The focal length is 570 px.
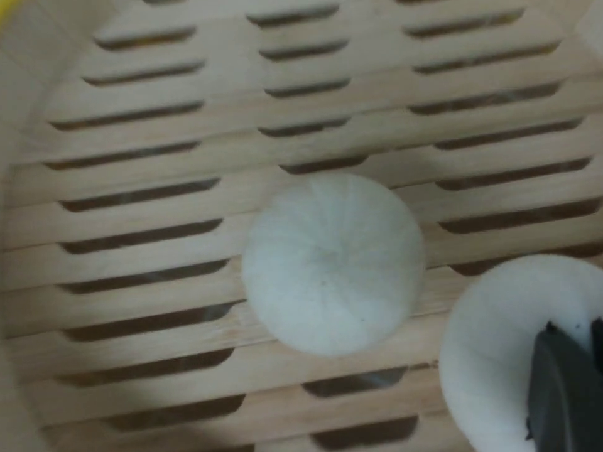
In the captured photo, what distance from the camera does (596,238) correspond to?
167 mm

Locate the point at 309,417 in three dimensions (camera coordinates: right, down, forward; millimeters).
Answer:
(2, 55, 163)

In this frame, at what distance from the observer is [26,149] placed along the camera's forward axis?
0.634 feet

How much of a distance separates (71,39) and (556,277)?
0.558 ft

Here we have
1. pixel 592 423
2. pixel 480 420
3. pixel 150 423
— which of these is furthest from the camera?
pixel 150 423

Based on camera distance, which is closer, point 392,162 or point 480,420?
point 480,420

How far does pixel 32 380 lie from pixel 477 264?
0.137 m

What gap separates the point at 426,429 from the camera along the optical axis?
160 mm

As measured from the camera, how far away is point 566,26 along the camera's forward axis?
0.187 metres

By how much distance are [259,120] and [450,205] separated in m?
0.068

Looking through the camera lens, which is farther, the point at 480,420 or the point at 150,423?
the point at 150,423

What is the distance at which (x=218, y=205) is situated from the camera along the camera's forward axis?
18.4 cm

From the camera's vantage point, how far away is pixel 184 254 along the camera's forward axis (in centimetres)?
18.1

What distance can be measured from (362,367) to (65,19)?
0.483 ft

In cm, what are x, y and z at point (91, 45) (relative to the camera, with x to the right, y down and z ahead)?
(-7.1, -6.1, 20.0)

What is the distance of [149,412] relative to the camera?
17.0 cm

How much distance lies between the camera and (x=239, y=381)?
0.168m

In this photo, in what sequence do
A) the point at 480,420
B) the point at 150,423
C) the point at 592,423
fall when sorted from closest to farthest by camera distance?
the point at 592,423, the point at 480,420, the point at 150,423

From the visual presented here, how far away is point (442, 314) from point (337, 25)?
0.104 m

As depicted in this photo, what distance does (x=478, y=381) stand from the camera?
11.5 centimetres

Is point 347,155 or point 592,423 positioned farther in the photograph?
point 347,155

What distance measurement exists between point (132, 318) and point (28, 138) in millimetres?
70

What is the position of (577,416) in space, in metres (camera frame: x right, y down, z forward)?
(0.039, 0.027, 0.079)
